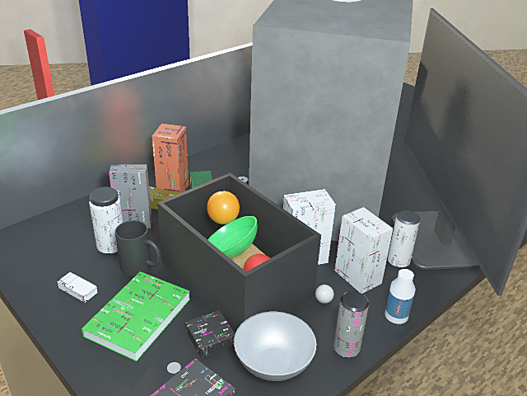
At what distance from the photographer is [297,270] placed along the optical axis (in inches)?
45.58

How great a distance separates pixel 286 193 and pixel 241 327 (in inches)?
15.38

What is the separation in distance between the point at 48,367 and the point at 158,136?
2.688 ft

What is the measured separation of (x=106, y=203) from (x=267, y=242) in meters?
0.370

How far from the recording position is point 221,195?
4.083 ft

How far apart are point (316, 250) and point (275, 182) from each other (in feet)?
0.825

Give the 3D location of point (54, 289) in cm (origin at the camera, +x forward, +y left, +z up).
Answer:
(124.2, 45.5, -19.8)

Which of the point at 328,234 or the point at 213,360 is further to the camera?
the point at 328,234

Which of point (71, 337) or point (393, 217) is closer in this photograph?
point (71, 337)

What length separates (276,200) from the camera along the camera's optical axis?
1390mm

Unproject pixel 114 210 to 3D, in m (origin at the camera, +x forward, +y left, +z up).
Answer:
(1.281, 0.336, -0.029)

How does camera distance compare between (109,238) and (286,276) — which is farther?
(109,238)

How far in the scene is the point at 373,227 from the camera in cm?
120.3

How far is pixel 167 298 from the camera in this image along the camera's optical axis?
119.8cm

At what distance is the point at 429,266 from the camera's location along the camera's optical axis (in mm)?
1333

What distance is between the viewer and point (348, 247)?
1.250 metres

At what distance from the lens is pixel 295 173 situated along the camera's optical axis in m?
1.335
